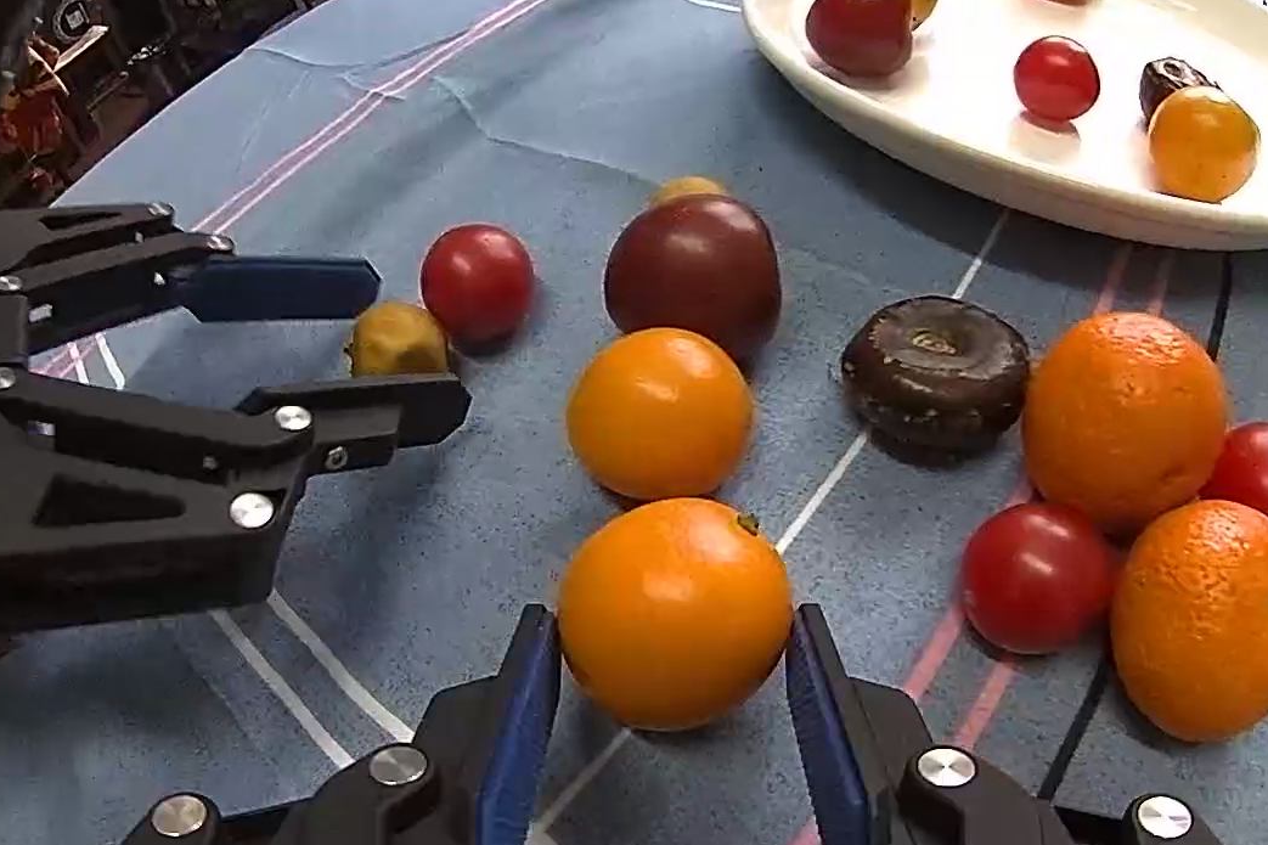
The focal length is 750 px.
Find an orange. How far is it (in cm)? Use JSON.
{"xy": [676, 614], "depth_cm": 10.5}
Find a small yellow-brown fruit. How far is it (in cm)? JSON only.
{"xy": [396, 337], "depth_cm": 17.3}
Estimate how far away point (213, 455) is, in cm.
11.6
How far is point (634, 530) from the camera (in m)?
0.114
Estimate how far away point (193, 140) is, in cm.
31.6
